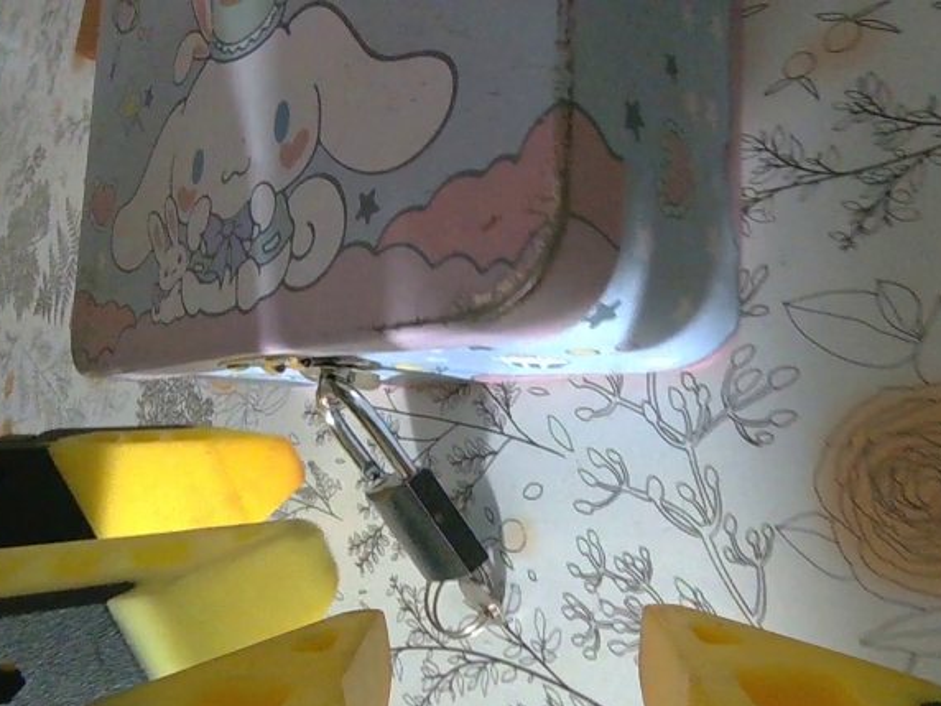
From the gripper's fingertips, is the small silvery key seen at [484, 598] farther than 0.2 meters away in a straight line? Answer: No.
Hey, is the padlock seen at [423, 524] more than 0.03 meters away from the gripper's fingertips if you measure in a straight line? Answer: Yes.
